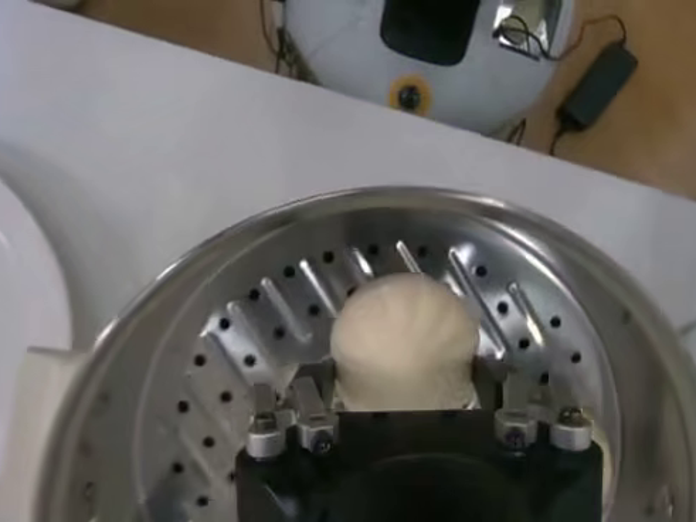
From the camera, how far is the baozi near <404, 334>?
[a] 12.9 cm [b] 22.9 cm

b

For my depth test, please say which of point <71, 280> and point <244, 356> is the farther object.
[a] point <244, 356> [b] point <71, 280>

b

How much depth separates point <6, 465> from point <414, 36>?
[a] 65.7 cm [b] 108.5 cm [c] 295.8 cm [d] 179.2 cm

a

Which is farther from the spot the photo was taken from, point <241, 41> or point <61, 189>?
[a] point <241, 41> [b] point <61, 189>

a

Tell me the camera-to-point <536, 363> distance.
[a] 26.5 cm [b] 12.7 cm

a

